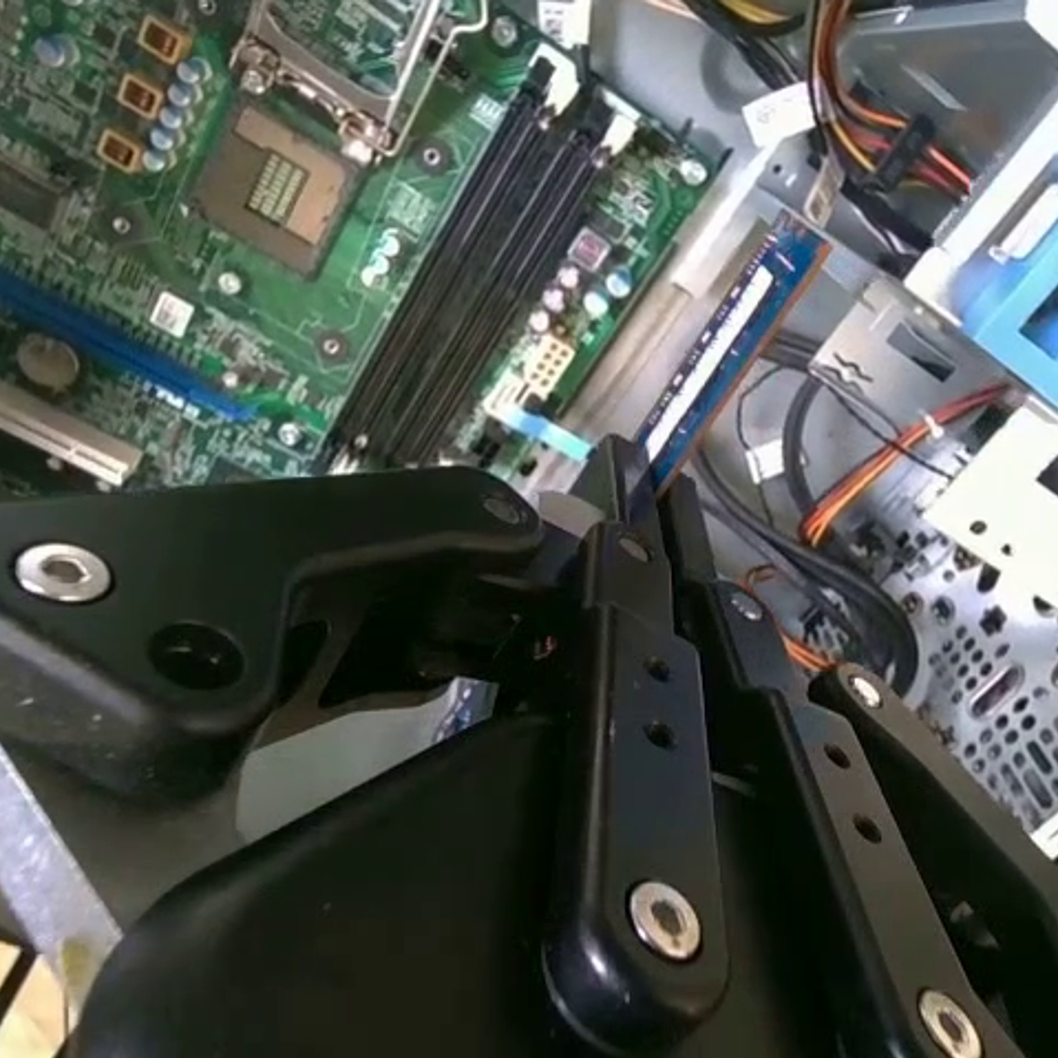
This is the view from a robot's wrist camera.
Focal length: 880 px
In reality, the processor chip at (274, 188) is 44mm wide.
The distance from the camera to the processor chip at (274, 188) is 285mm.
From the look of it, the green motherboard is 291mm from the camera.
